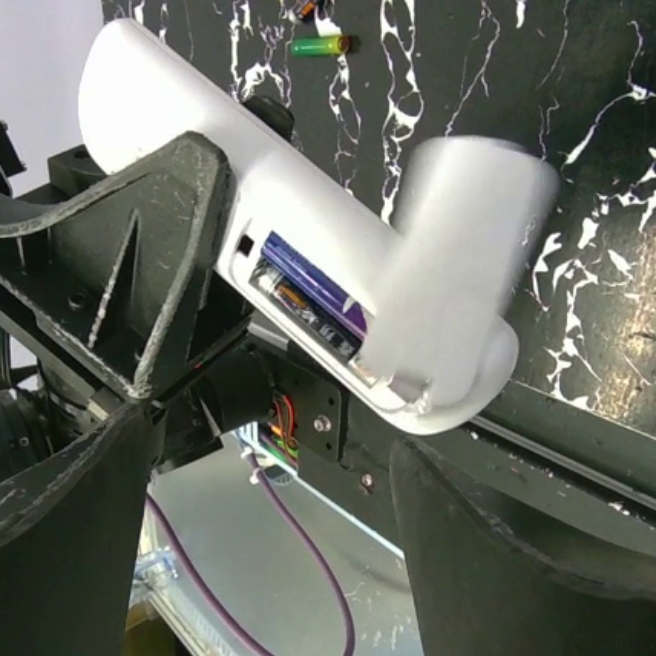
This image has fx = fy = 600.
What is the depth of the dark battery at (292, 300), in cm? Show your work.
Real size ≈ 3.5 cm
Edge pixels: (256, 269), (354, 354)
Size in pixels = √((354 − 256)² + (354 − 269)²) = 130 px
Depth = focal length × real size ÷ size in pixels = 600 × 3.5 ÷ 130 = 16.2 cm
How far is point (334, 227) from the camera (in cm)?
14.7
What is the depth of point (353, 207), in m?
0.150
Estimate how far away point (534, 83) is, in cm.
28.1
